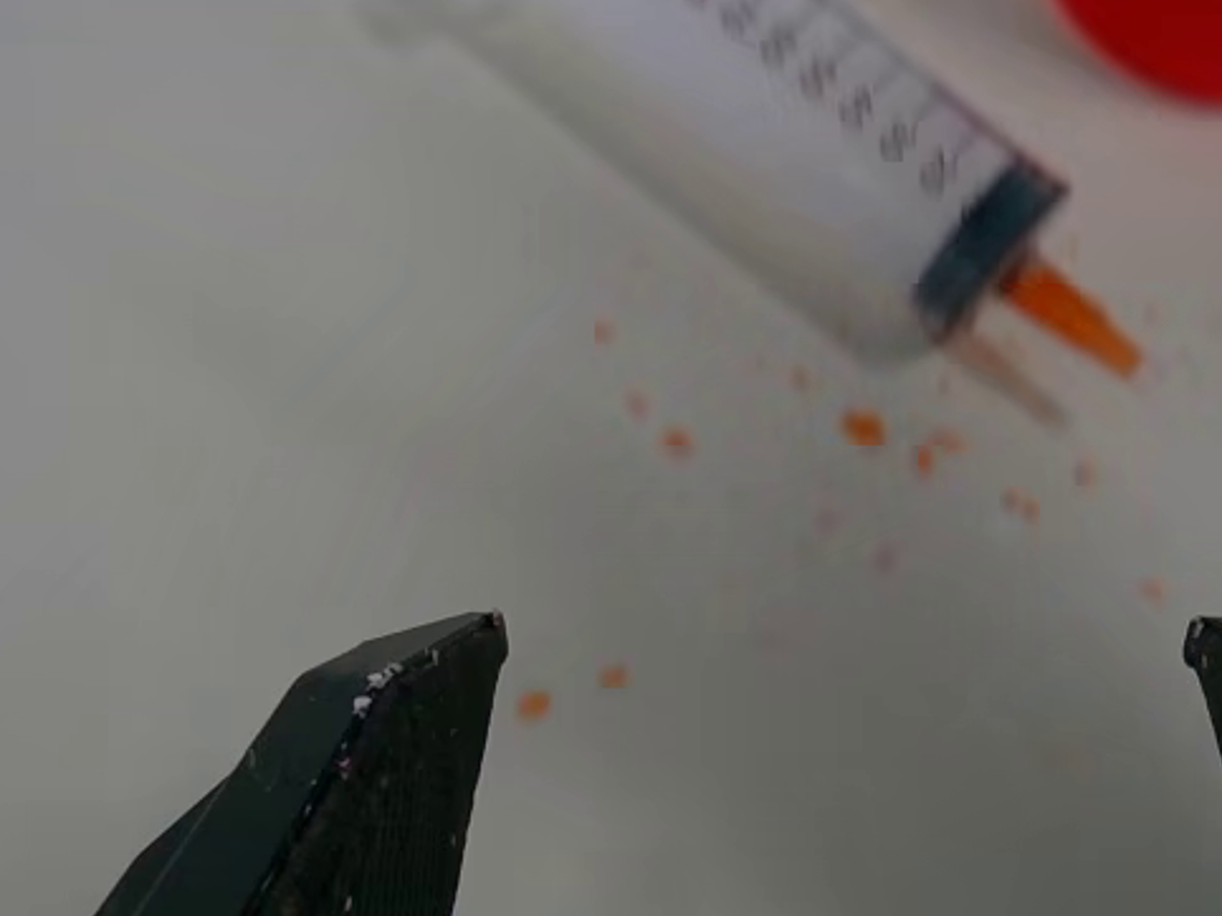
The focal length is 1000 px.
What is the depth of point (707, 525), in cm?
17.6
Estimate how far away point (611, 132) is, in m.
0.20
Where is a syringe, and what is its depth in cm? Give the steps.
Position in the image: (719, 79)
Edge pixels: (707, 233), (859, 21)
Size in the image = √((859 - 707)² + (233 - 21)²) = 261 px
Actual size ≈ 4.8 cm
Depth = focal length · actual size / size in the image = 1000 · 4.8 / 261 = 18.4 cm
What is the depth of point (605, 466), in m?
0.18
